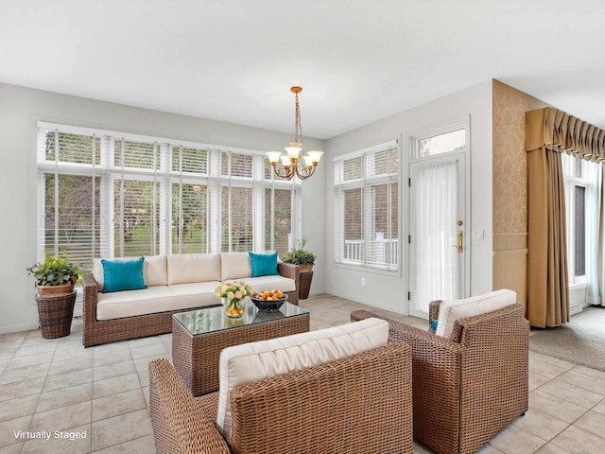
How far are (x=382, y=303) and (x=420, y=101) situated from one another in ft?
9.43

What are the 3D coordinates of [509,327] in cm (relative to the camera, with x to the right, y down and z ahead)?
(120, 59, 195)

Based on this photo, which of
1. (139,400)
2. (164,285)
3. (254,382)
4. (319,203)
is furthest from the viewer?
(319,203)

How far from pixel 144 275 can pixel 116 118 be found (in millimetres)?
2120

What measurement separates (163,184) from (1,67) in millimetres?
2027

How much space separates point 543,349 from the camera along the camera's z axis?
3.41m

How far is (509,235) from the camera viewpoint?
12.6 feet

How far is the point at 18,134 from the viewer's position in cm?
390

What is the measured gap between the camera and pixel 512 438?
198 centimetres

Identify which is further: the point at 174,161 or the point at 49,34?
the point at 174,161

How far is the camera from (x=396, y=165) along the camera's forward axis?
4.84 metres

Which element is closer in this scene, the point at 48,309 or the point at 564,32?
the point at 564,32

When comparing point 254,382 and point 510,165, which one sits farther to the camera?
point 510,165

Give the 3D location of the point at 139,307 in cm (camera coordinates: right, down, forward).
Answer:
(-178, 88, 365)

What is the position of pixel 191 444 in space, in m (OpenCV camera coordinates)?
(-0.33, 0.64, 0.98)

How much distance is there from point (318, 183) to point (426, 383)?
470 cm

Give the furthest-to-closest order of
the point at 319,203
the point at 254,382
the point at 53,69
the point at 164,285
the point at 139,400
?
the point at 319,203 → the point at 164,285 → the point at 53,69 → the point at 139,400 → the point at 254,382

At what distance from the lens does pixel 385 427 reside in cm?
135

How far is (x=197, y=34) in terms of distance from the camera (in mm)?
2826

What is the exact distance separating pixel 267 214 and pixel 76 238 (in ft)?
8.91

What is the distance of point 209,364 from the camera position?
8.43ft

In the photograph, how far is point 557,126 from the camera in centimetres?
404

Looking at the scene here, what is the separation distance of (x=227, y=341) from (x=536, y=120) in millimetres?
4221
